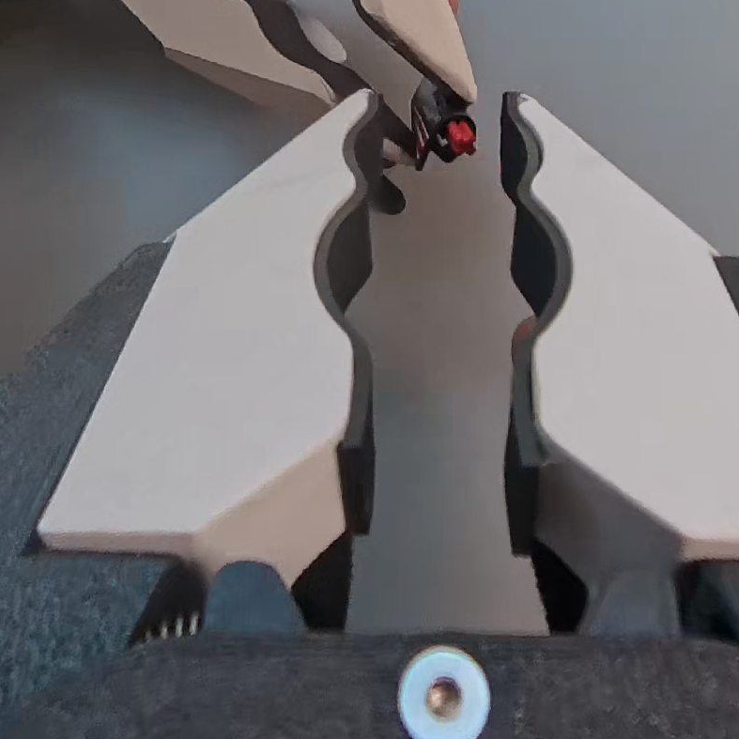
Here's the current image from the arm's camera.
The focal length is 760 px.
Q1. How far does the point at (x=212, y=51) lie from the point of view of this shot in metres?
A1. about 0.160 meters

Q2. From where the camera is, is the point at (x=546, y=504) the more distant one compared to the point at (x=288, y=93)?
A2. no

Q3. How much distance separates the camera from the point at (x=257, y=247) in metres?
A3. about 0.095 meters

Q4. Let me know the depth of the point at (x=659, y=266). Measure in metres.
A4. about 0.089 meters

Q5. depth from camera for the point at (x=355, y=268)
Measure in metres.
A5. about 0.107 meters

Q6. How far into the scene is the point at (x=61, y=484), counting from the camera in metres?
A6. about 0.075 meters

